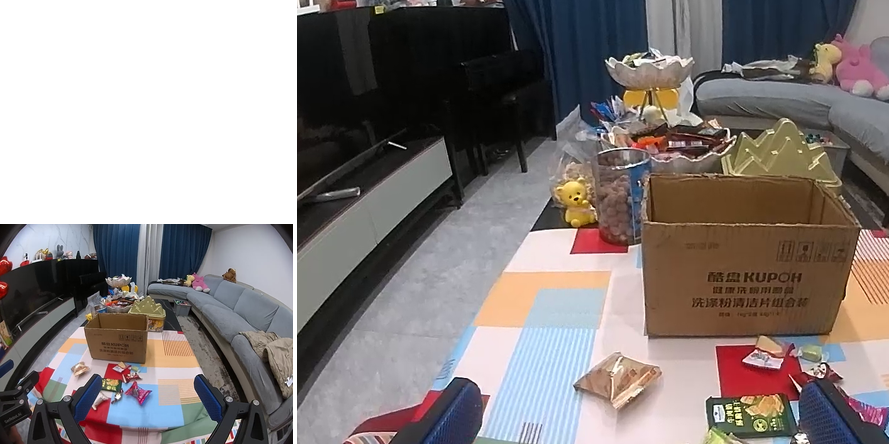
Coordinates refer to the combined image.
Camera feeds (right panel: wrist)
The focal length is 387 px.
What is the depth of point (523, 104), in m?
2.11
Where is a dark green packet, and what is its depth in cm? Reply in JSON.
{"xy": [751, 414], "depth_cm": 35.0}
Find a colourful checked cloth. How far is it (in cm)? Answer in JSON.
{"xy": [545, 310], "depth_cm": 51.6}
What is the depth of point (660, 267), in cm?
39.6
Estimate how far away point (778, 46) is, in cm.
242.6
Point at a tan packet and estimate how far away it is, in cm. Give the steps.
Position in the image: (618, 378)
Endpoints: (601, 360), (635, 398)
Span in pixels = √((635 - 601)² + (398 - 360)²) = 51 px
Actual span ≈ 5.2 cm
Distance from the camera = focal length · actual span / span in pixels = 387 · 5.2 / 51 = 39.5 cm
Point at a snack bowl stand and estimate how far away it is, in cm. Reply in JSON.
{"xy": [649, 74], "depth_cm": 71.7}
